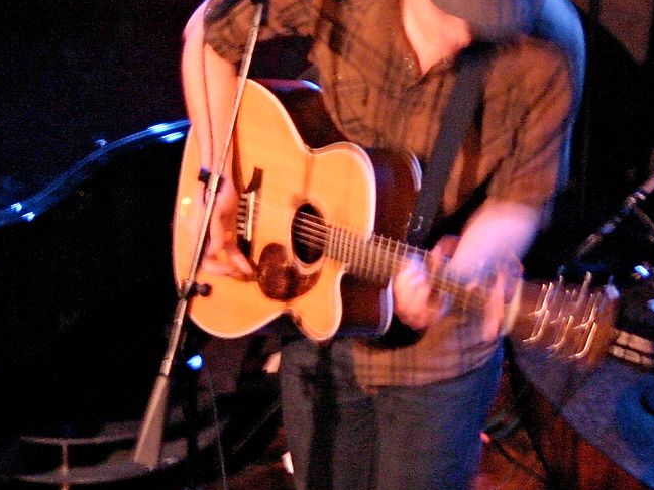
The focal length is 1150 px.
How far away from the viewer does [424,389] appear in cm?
216

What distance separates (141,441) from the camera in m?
2.01

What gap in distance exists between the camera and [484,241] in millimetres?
2073

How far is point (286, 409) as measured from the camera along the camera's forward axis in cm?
234

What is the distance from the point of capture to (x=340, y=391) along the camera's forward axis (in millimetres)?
2245

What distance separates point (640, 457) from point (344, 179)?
170 cm

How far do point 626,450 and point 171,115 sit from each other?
198 centimetres

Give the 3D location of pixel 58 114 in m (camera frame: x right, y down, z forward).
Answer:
(-0.91, -0.45, 3.98)

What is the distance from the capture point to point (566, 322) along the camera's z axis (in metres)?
2.05

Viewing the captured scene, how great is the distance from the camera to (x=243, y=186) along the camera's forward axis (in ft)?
8.25

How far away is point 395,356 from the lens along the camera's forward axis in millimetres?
2183

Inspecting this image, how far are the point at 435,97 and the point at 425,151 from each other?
12 cm

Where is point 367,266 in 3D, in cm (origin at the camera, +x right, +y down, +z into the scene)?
(8, 4, 220)

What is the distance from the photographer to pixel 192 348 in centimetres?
233

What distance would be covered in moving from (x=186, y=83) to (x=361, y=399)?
771mm

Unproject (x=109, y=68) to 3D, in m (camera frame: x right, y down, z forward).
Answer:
(-0.80, -0.65, 4.25)

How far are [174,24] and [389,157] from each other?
8.55 ft
